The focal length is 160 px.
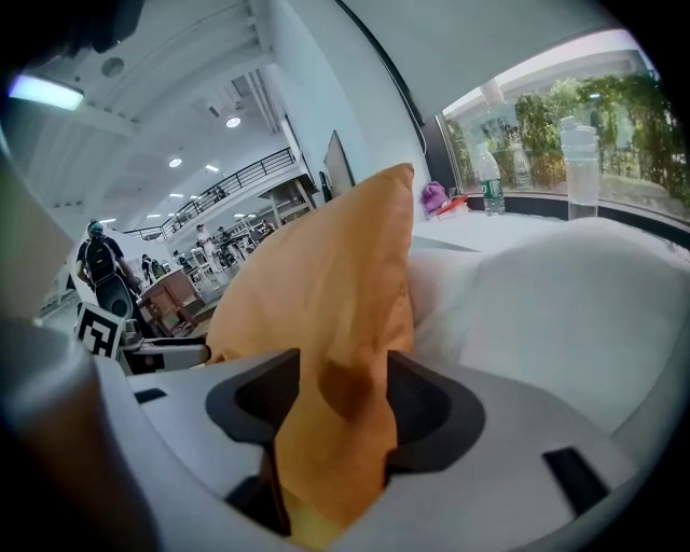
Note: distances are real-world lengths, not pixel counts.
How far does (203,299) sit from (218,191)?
258.82 inches

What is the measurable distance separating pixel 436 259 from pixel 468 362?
0.154m

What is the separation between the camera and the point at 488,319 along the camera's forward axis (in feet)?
0.491

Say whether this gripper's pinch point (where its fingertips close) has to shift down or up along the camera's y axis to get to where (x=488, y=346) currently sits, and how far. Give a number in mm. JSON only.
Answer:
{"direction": "down", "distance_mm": 30}

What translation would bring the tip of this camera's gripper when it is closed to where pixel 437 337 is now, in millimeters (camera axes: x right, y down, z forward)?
(129, 30, 80)

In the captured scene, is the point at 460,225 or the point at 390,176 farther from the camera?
the point at 460,225

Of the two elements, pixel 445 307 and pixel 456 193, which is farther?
pixel 456 193

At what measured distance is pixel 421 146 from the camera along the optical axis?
54.9 cm

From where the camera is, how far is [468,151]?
541 mm

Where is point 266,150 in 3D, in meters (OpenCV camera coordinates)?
(-3.100, -5.036, 5.389)

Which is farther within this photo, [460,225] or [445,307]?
[460,225]

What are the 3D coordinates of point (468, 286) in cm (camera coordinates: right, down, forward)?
(16.4, 1.7, 18.2)

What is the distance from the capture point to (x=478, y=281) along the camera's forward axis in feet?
0.576

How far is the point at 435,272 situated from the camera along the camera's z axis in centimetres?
22.3

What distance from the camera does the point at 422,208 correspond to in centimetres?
62.5

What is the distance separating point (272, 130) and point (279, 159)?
3.992 feet

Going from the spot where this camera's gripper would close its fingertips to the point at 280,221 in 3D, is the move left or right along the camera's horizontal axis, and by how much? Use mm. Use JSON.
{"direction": "left", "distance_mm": 696}

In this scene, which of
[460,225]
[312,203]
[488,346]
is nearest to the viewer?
[488,346]

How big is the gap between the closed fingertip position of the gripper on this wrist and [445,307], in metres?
0.168

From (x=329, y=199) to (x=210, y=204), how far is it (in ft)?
24.343

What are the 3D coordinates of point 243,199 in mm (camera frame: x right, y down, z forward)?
(-4155, -3071, 5867)

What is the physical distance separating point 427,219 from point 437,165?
0.828 feet

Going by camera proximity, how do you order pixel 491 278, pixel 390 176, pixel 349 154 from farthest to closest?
1. pixel 349 154
2. pixel 390 176
3. pixel 491 278

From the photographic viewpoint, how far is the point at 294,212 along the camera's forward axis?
1.763 meters

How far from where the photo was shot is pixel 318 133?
1059 millimetres

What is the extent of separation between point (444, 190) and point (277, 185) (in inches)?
60.73

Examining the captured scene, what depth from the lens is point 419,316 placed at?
21.1cm
